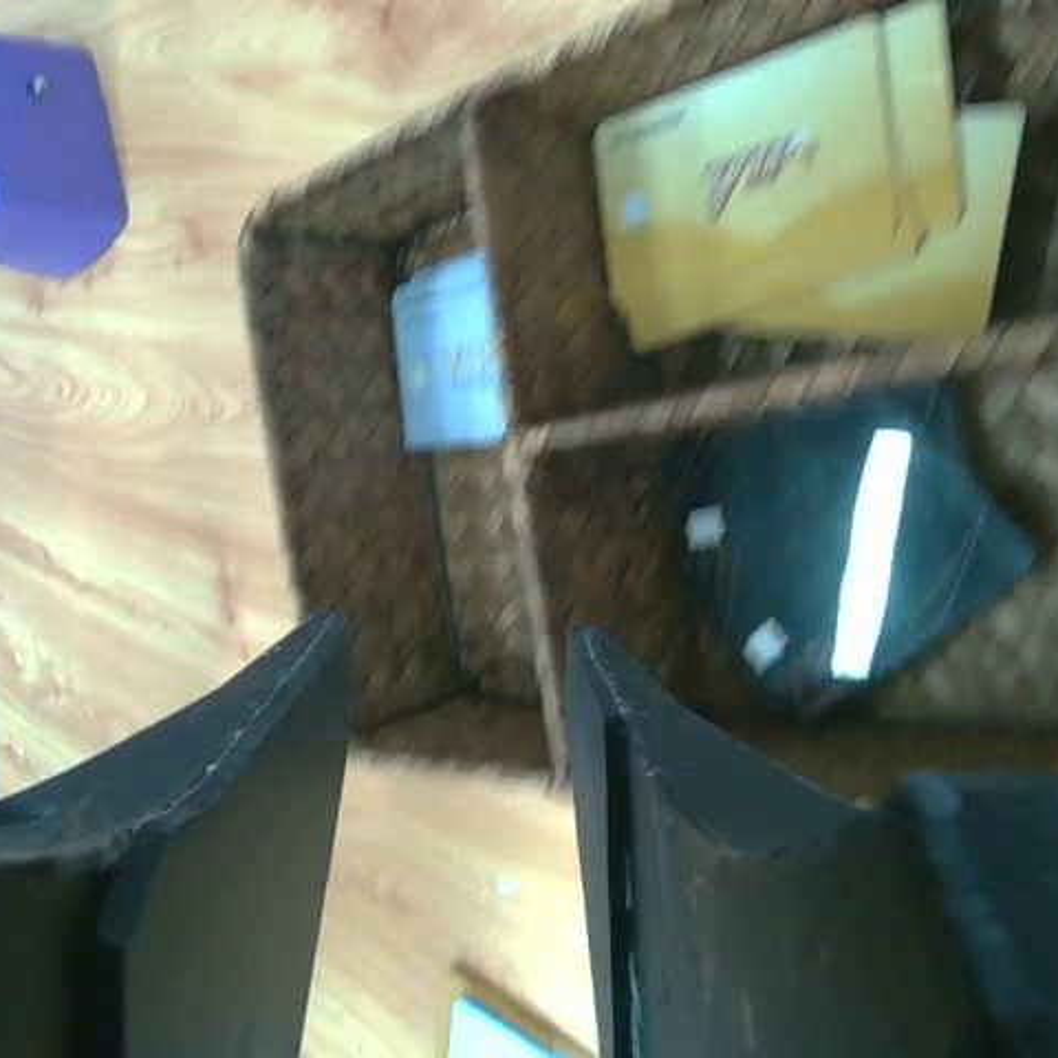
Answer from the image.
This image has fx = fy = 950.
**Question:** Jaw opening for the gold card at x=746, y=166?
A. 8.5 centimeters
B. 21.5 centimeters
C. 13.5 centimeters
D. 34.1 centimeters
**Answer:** A. 8.5 centimeters

